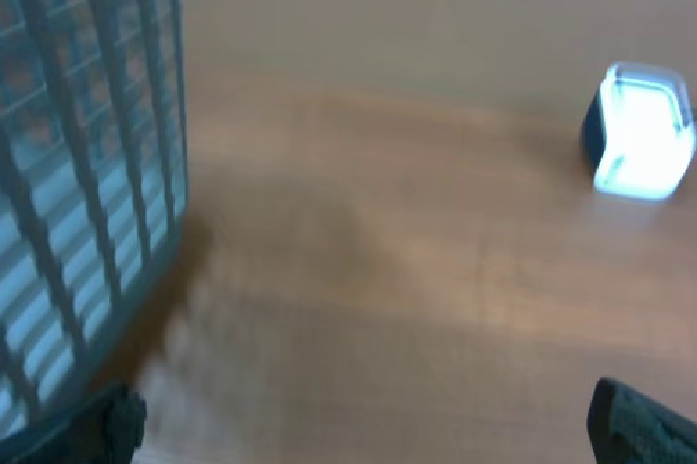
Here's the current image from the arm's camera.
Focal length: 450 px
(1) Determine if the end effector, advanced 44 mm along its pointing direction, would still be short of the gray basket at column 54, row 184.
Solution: yes
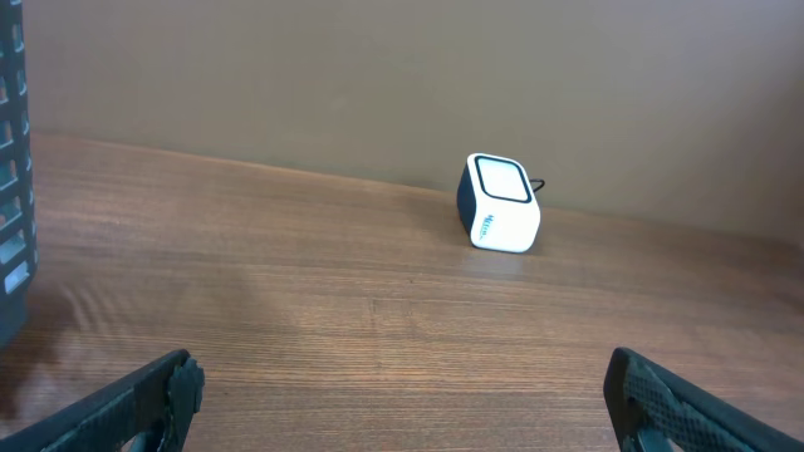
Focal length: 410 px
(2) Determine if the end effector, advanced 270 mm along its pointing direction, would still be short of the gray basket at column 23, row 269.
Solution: no
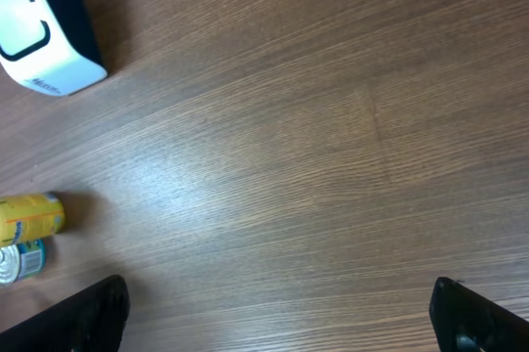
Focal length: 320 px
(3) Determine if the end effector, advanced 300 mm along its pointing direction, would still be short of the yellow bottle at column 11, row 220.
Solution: no
